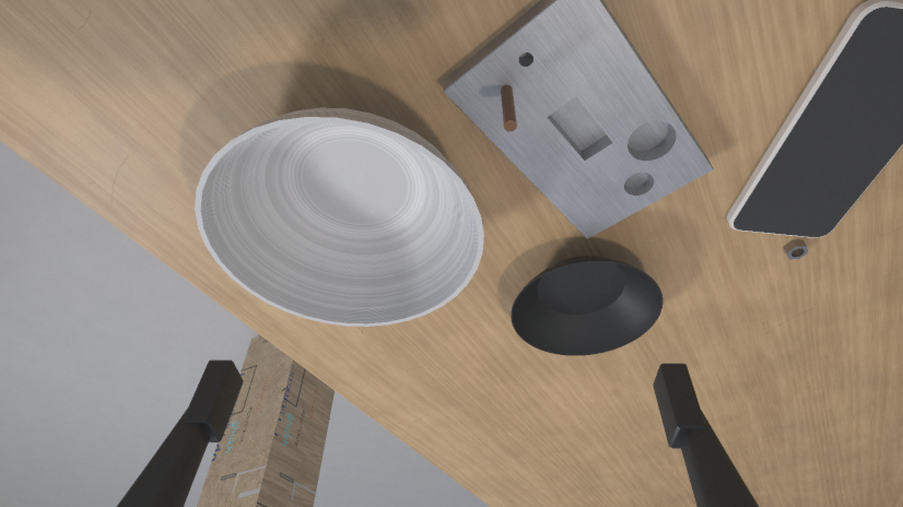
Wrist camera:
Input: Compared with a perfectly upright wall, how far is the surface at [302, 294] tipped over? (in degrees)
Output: 22
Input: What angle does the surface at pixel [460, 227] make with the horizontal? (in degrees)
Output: 59
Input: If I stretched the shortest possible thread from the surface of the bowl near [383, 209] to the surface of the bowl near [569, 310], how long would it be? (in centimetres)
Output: 6
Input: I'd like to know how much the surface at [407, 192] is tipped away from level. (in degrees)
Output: 6
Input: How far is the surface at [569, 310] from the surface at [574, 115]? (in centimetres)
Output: 18
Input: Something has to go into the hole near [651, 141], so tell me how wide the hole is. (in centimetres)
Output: 3
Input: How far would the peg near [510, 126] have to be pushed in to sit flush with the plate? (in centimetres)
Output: 3
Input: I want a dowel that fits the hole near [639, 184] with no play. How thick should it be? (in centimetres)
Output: 2
